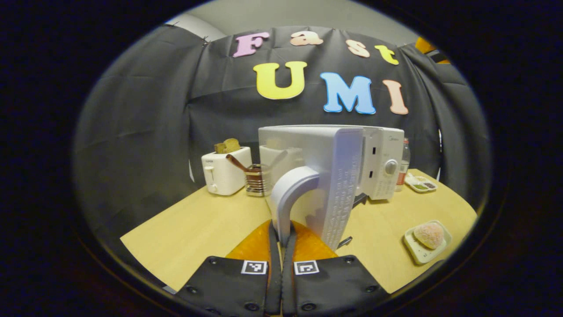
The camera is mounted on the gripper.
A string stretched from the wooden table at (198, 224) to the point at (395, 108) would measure 52.0 inches.
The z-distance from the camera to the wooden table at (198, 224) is 12.2 inches.
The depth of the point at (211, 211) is 15.3 inches.
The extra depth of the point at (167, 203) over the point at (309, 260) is 21.4 inches.
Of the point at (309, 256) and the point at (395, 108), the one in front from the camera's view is the point at (309, 256).
